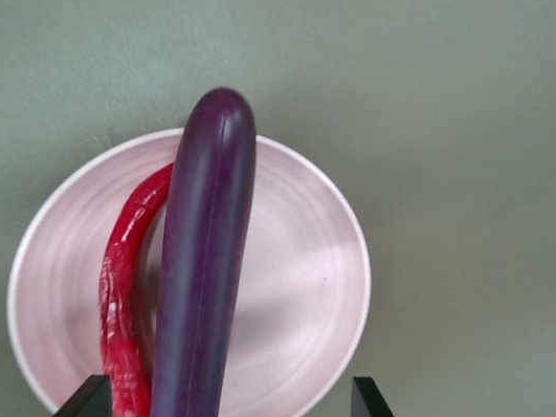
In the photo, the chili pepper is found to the left of the gripper.
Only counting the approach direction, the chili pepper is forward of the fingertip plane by 0.054m.
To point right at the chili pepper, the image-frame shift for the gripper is up.
